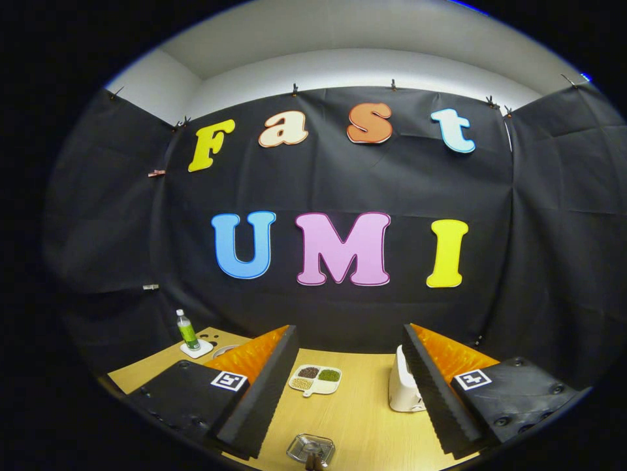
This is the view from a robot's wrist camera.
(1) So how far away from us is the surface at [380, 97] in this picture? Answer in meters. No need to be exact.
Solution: 0.81 meters.
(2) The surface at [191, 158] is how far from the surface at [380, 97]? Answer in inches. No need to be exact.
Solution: 42 inches.
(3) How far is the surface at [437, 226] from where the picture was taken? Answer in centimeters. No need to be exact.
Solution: 74 centimeters.
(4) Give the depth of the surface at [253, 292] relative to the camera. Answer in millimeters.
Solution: 907 millimeters.
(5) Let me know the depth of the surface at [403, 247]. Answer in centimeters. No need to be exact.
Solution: 77 centimeters.
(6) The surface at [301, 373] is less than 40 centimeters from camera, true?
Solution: No.
